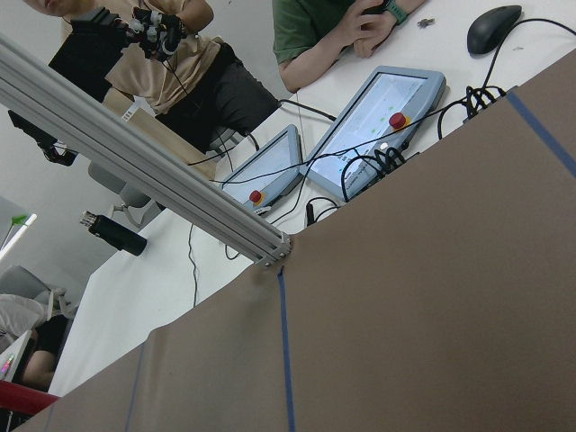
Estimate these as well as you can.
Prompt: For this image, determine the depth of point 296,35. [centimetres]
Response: 117.0 centimetres.

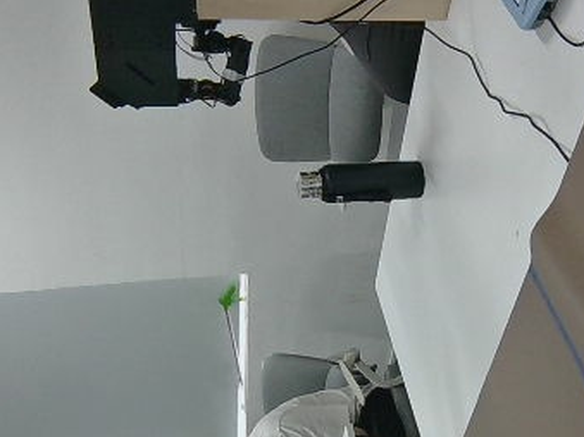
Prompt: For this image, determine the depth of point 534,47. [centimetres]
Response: 98.8 centimetres.

